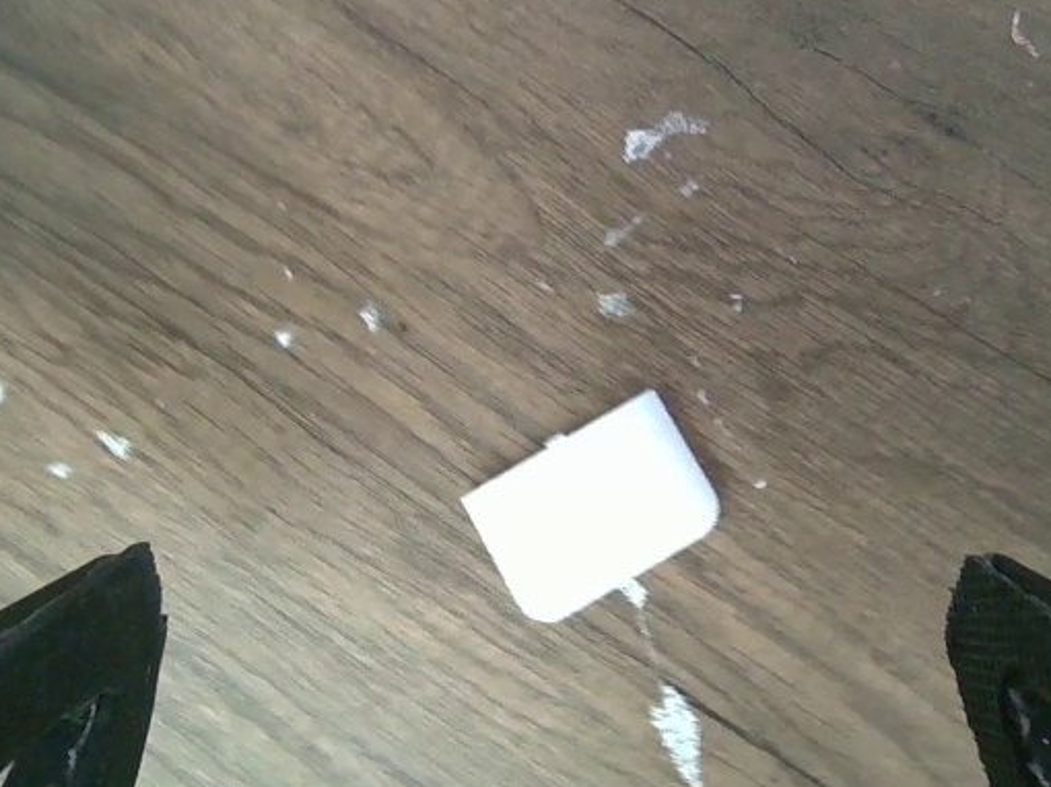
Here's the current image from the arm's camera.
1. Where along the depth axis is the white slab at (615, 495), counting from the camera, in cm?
19.0
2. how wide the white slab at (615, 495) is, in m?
0.038
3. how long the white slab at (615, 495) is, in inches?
2.1
